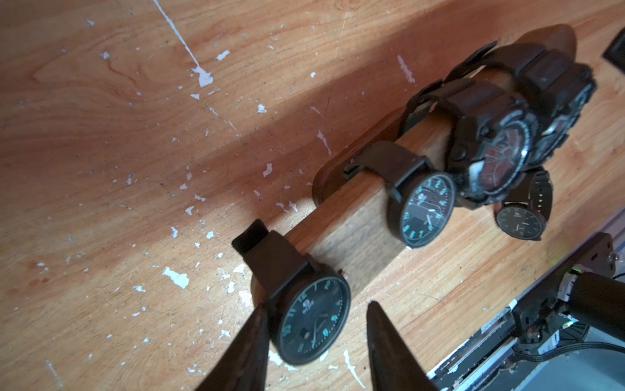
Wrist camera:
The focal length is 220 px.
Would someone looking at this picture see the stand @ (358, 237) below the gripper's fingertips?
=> no
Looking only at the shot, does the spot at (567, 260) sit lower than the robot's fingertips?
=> no
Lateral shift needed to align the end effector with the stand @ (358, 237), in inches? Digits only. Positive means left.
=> -0.8
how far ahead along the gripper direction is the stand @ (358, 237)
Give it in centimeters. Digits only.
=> 2.4
